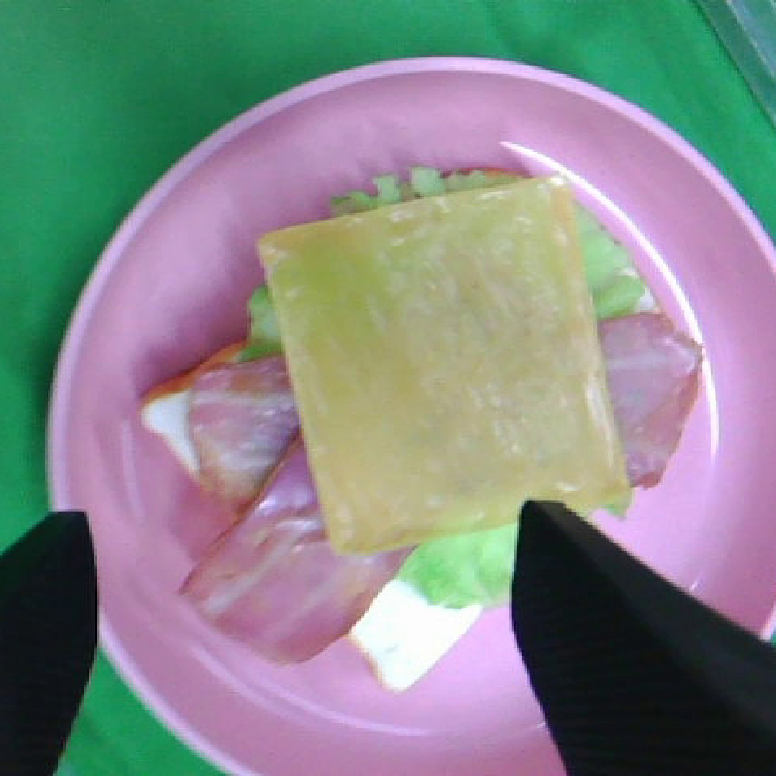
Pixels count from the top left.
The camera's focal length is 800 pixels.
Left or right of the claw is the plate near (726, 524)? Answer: right
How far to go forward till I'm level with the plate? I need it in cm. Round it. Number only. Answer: 10
